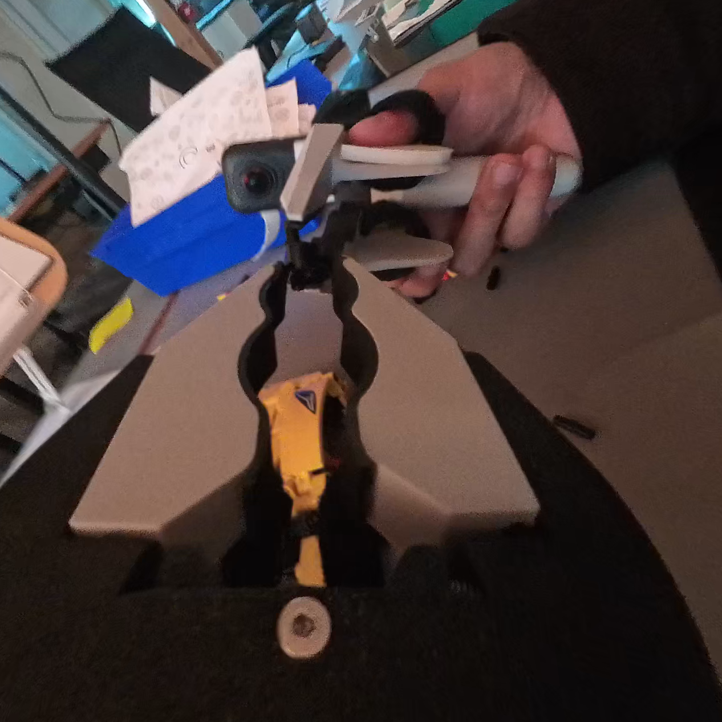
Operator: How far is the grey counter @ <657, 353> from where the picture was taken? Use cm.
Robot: approx. 21.6 cm
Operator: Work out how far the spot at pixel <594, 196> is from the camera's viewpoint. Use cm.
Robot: approx. 28.5 cm
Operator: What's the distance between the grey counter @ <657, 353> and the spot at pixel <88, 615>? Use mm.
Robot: approx. 230 mm
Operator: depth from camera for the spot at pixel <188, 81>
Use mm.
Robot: approx. 1306 mm
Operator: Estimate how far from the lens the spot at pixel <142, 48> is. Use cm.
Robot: approx. 123.7 cm
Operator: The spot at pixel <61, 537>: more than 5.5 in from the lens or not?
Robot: no
